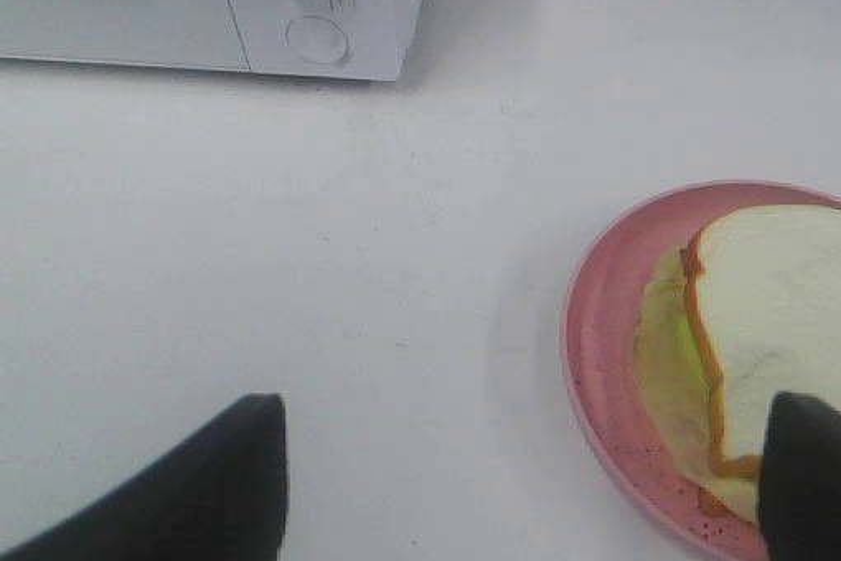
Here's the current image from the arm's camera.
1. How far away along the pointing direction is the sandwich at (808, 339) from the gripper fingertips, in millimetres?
Looks like 226 millimetres.
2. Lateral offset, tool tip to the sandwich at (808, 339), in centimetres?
13.1 centimetres to the right, approximately.
